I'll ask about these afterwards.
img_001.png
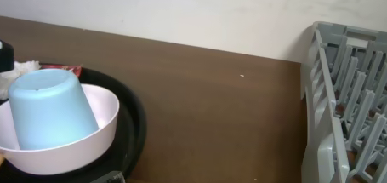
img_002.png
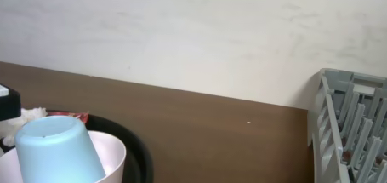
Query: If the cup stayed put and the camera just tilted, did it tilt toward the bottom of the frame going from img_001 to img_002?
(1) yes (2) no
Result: (2) no
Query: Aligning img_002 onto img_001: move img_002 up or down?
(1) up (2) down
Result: (1) up
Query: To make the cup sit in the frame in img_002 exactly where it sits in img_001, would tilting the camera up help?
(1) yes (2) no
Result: (2) no
